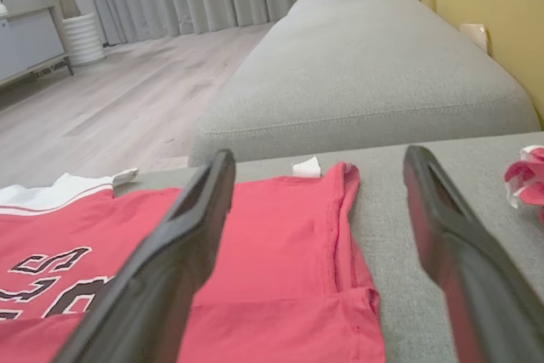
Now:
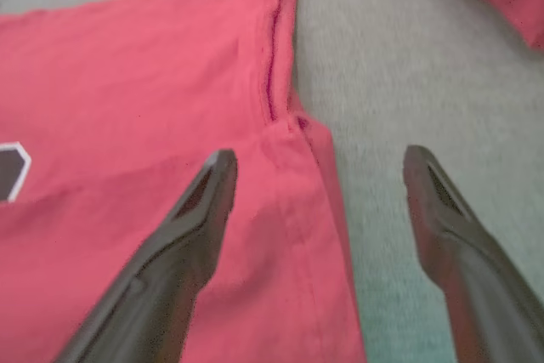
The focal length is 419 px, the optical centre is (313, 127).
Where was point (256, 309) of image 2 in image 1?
out of view
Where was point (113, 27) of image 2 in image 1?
[242, 262]
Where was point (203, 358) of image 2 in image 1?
out of view
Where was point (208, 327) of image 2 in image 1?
out of view
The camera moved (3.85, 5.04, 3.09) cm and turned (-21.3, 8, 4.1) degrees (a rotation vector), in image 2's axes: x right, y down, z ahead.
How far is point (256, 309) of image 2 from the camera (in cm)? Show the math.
Match in image 1: out of view, so can't triangulate
Depth by eye ≈ 13.3 cm
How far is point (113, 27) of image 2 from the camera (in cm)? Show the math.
Match in image 1: (242, 262)
Lens distortion: small
Without the rotation = (242, 262) rotated by (21.3, -8, -4.1) degrees = (189, 110)
Disparity in y = 110 − 27 = 83 px
Pixels from centre = 110 − 127 = -17 px
Depth = (focal length × move down − pixels from centre × move ahead) / disparity = (419 × 5.04 − (-17) × 3.09) / 83 = (2111.76 − (-52.53)) / 83 = 2164.29 / 83 = 26.1 cm
